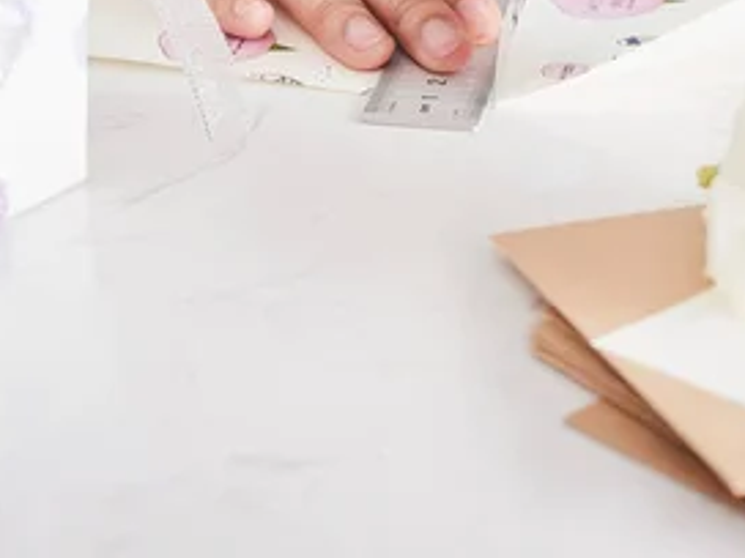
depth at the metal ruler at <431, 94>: 89.1 centimeters
